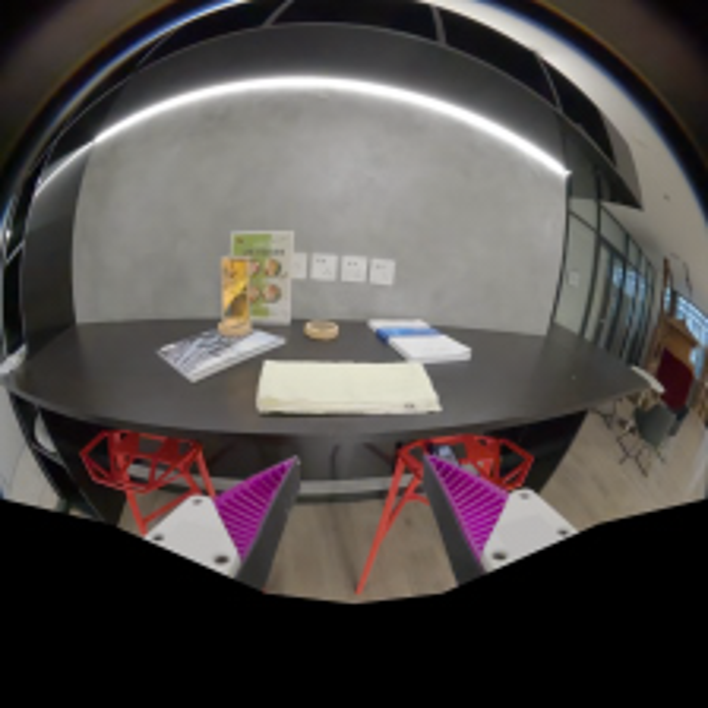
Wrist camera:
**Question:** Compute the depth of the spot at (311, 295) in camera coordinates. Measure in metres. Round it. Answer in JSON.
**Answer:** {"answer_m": 0.94}

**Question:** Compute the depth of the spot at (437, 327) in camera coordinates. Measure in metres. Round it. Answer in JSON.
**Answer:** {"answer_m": 1.04}

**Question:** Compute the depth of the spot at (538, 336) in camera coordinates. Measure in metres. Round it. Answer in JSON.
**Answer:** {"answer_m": 1.13}

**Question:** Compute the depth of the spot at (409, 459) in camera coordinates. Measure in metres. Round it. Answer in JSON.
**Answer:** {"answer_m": 0.72}

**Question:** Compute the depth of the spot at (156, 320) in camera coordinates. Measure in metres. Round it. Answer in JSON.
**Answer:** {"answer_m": 0.85}

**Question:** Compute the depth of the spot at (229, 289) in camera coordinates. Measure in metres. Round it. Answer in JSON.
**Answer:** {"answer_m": 0.70}

